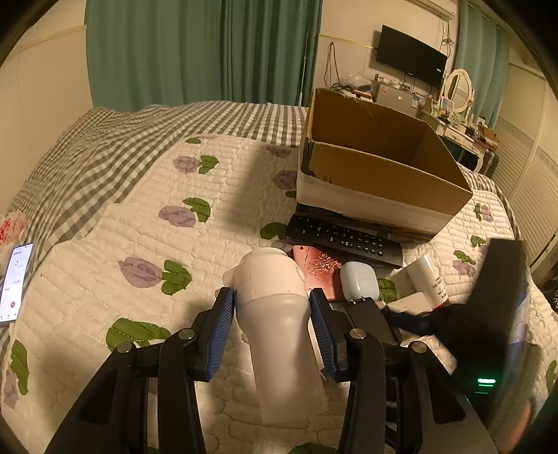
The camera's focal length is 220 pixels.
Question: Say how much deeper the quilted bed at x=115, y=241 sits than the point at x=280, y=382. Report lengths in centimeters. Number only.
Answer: 10.0

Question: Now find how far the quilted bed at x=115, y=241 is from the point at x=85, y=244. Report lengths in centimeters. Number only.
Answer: 3.7

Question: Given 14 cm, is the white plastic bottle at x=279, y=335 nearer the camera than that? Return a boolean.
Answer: True

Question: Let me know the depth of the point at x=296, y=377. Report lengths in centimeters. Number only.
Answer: 8.3

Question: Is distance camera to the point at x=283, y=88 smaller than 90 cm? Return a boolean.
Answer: False

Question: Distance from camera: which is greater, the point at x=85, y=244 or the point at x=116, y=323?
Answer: point at x=85, y=244

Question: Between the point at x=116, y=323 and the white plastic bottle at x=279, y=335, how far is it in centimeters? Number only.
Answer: 14.0

